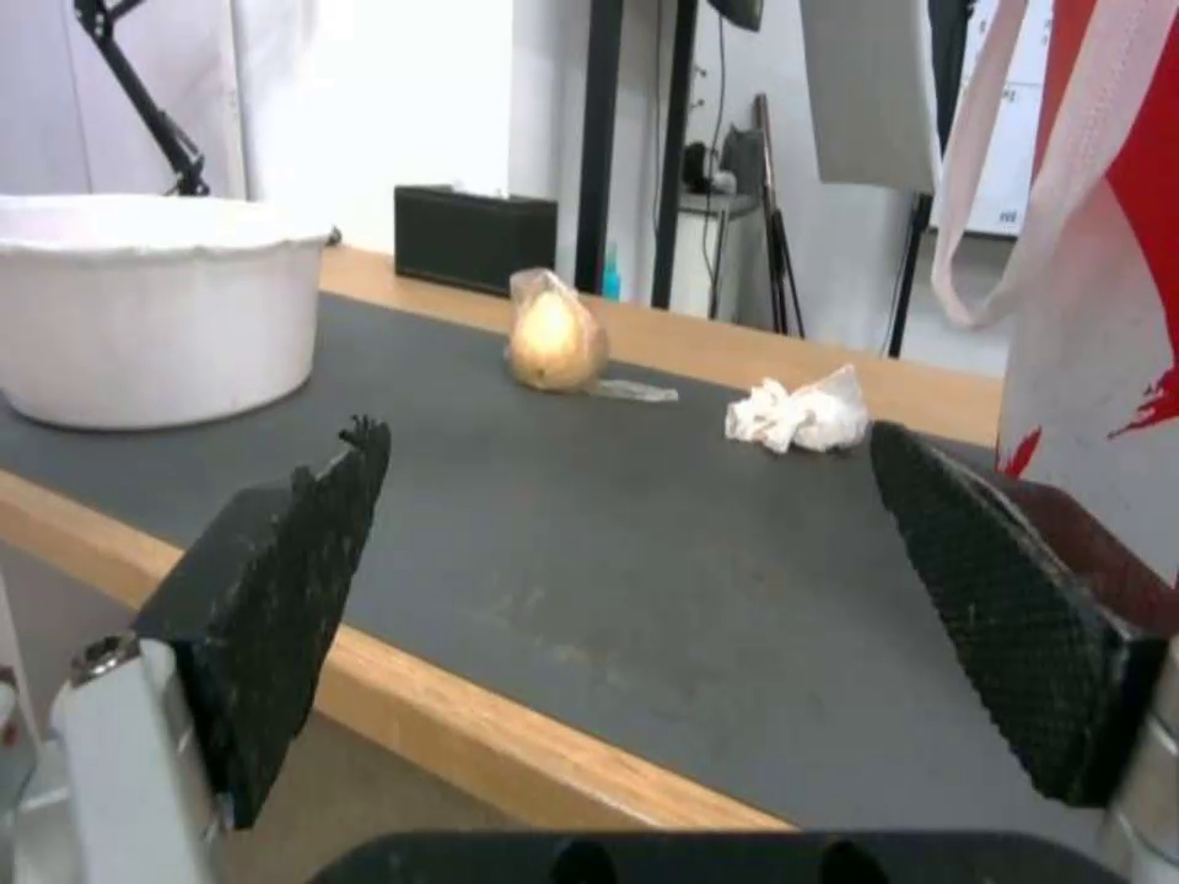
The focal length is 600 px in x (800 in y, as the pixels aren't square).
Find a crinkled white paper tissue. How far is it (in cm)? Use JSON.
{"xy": [821, 415], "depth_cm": 47.5}
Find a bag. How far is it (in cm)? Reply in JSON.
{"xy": [1091, 278], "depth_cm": 24.6}
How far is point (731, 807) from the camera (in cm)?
21.0
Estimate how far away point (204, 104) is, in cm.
103.3
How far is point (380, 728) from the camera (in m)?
0.251
